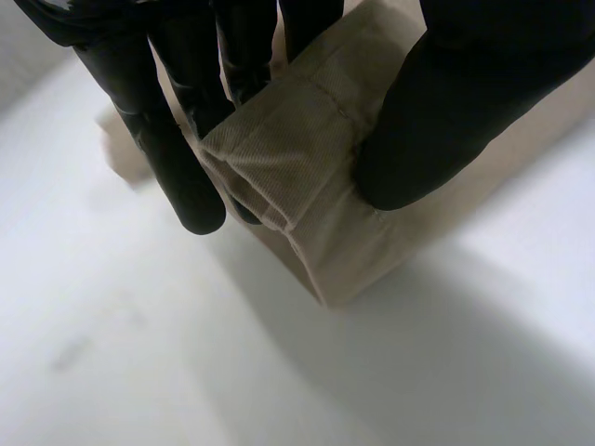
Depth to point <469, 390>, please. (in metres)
0.24 m
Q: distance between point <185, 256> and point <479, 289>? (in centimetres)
26 cm
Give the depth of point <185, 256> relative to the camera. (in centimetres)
35 cm
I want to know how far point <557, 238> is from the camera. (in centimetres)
27 cm
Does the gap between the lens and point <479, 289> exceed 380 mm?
no
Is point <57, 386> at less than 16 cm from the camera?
no
